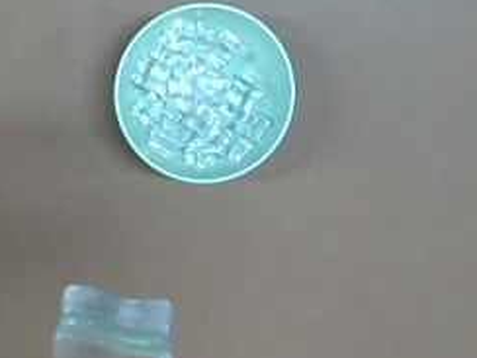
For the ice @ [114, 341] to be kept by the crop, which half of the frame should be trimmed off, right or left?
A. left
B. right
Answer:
B. right
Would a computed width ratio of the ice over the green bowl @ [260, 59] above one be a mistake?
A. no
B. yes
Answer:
B. yes
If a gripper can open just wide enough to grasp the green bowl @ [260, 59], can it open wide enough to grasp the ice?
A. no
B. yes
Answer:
B. yes
